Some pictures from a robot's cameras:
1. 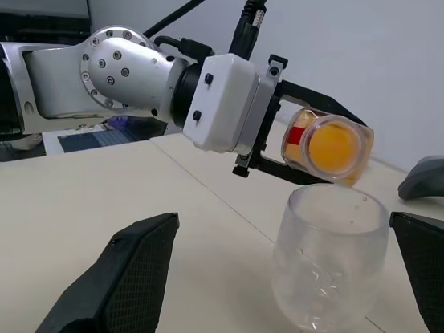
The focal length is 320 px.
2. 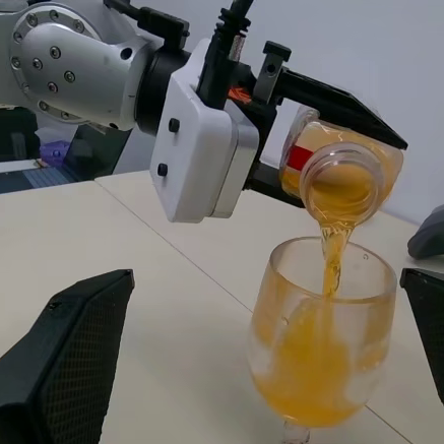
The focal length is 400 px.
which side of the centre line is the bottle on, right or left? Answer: right
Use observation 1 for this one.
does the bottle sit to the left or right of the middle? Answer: right
